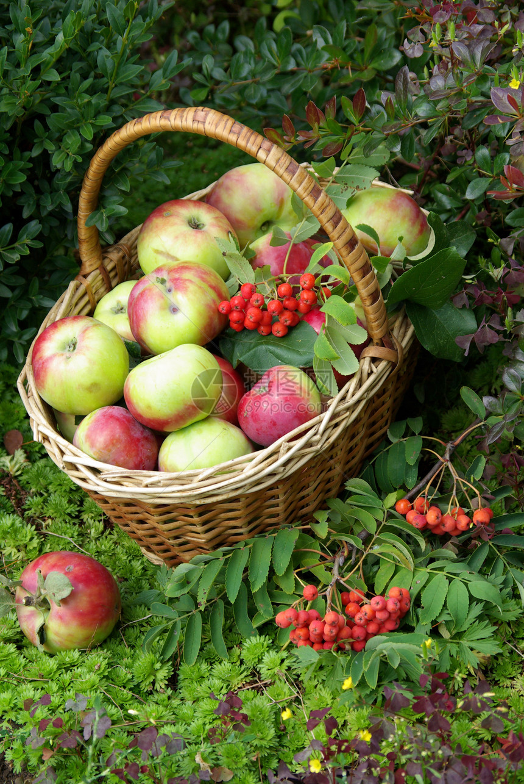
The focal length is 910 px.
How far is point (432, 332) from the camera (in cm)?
72.2
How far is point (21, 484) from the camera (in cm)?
83.7
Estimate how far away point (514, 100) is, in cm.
60.9
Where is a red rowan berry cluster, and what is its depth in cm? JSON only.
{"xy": [347, 622], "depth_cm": 64.5}
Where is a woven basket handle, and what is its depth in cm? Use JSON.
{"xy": [277, 165], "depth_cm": 65.0}
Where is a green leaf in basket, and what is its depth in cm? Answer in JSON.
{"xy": [269, 348], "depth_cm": 70.9}
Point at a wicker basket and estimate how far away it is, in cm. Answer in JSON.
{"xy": [262, 471], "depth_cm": 62.5}
